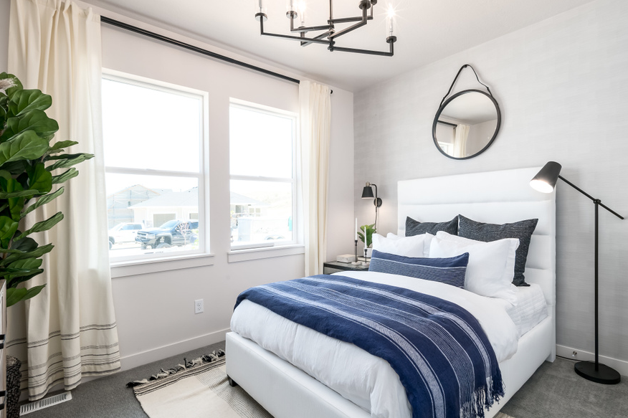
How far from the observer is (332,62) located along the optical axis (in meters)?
3.46

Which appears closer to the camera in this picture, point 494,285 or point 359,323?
point 359,323

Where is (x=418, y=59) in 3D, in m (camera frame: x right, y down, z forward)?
(1.05, -1.50, 3.40)

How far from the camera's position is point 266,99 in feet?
11.5

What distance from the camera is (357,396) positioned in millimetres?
1479

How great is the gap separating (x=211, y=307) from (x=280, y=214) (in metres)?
1.18

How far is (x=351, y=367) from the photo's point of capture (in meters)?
1.50

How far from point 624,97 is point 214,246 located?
336 cm

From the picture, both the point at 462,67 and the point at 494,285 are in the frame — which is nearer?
the point at 494,285

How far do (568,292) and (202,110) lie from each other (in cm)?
338

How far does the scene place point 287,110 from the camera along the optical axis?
3.69m

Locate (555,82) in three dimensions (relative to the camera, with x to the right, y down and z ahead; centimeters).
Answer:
(191, -100, 264)

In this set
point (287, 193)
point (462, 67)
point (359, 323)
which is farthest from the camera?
point (287, 193)

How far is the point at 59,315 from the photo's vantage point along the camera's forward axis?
2377 millimetres

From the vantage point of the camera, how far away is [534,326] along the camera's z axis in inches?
93.0

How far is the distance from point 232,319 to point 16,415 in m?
1.16

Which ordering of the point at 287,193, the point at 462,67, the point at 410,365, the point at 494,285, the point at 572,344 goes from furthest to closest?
the point at 287,193
the point at 462,67
the point at 572,344
the point at 494,285
the point at 410,365

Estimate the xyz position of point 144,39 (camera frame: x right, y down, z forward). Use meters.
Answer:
(-1.35, -1.35, 2.76)

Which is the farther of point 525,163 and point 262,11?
point 525,163

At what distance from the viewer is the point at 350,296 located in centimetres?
203

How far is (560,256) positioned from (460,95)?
1.65m

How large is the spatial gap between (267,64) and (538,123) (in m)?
2.54

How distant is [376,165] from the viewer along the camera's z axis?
409 centimetres
